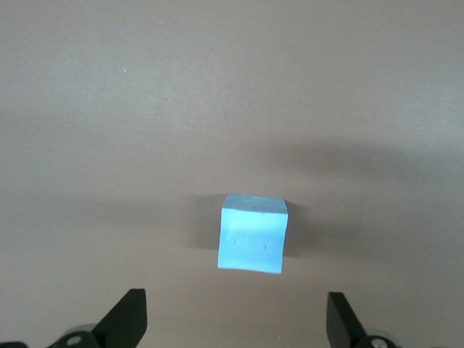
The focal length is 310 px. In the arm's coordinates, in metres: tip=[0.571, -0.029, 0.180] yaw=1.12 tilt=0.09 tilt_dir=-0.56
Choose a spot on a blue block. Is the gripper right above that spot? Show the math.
Blue block: pixel (255, 221)
Where the gripper would land: (246, 235)
Offset right in the image ≈ 0.008 m
Offset up in the image ≈ 0.013 m
Image right, in the arm's axes = (cos(yaw), sin(yaw)) = (cos(1.12), sin(1.12)) = (0.436, 0.900)
Image up, in the arm's axes = (-sin(yaw), cos(yaw)) = (-0.900, 0.436)
Move = offset right · image right + offset up · image up = 0.008 · (0.436, 0.900) + 0.013 · (-0.900, 0.436) = (-0.008, 0.013) m
Target = tip + move = (0.571, -0.029) + (-0.008, 0.013) = (0.563, -0.016) m
Length of the move = √((-0.008)² + 0.013²) = 0.015 m
Lined up (within 0.02 m)? 0.015 < 0.02, so yes
